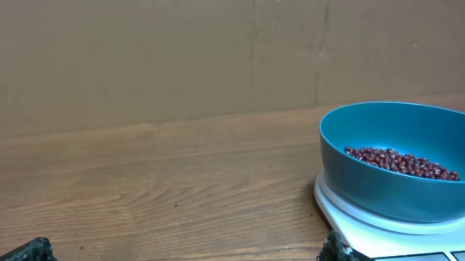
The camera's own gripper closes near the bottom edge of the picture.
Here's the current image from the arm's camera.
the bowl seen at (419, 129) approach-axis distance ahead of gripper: 24.2 cm
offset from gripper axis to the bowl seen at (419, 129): Right by 27.3 cm and down by 4.6 cm
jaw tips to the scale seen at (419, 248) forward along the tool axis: 12.2 cm
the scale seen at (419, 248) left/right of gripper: Right
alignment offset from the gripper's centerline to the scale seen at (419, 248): Right by 21.1 cm and down by 11.8 cm
